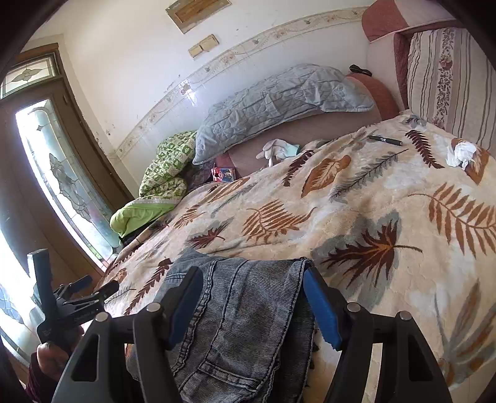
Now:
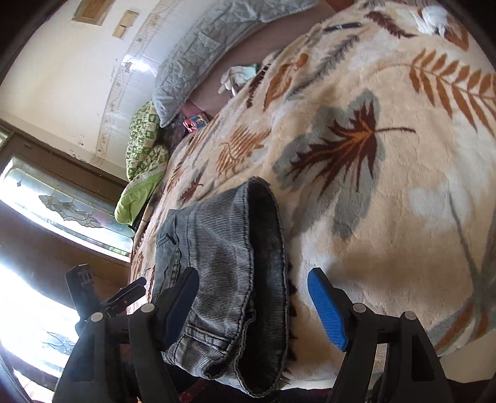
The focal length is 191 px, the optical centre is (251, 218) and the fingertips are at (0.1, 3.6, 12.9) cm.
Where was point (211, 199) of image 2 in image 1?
[264, 262]
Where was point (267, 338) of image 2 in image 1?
[288, 383]
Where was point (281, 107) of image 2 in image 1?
[328, 204]
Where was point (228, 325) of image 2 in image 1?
[257, 369]
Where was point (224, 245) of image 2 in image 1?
[267, 303]
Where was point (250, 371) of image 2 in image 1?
out of view
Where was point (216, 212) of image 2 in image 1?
[271, 275]
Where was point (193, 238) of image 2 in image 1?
[239, 289]
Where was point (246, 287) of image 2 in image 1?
[277, 340]
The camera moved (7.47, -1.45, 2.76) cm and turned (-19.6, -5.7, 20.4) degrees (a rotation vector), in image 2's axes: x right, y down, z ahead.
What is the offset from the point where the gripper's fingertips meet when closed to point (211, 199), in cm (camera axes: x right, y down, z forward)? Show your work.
In image 1: (264, 262)
Lens distortion: small
Corrected for the turn = (264, 262) rotated by (19.6, 5.7, -20.4) degrees = (286, 187)
Disparity in x = 286 − 211 = 75 px
Pixels from centre = 286 − 251 = 35 px
Depth = (focal length × move right − pixels from centre × move ahead) ÷ disparity = (191 × 7.47 − 35 × 2.76) ÷ 75 = (1426.77 − 96.6) ÷ 75 = 1330.17 ÷ 75 = 17.7 cm
Right of the camera = (x − centre x) × depth ÷ focal length = (211 − 251) × 17.7 ÷ 191 = -3.7 cm
Down from the camera = (y − centre y) × depth ÷ focal length = (199 − 218) × 17.7 ÷ 191 = -1.8 cm
Offset = (right, down, depth) − fingertips = (-3.7, -1.8, 17.7) − (0.1, 3.6, 12.9) = (-3.8, -5.4, 4.8) cm
Would the fingertips close on that exact spot? no
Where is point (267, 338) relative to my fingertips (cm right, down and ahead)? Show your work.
In image 1: (288, 383)
Lens distortion: too large to triangulate
Depth ≈ 12.6 cm
Right of the camera ≈ 1.3 cm
Down from the camera ≈ 9.2 cm
Offset = (right, down, depth) − fingertips = (1.3, 9.2, 12.6) − (0.1, 3.6, 12.9) = (1.2, 5.6, -0.3) cm
Would the fingertips close on that exact spot? no
